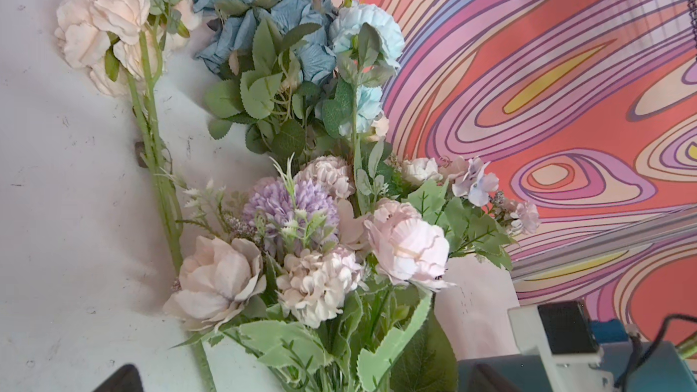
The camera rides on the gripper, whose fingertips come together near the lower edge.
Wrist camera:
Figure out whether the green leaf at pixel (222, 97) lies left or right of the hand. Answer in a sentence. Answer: In this image, the green leaf at pixel (222, 97) sits on the gripper's left.
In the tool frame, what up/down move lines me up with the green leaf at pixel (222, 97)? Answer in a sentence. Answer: The TCP, moving up or down in the gripper frame to center on the green leaf at pixel (222, 97), needs to go 3.1 cm up.
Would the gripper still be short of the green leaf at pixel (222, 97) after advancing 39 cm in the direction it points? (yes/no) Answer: No.
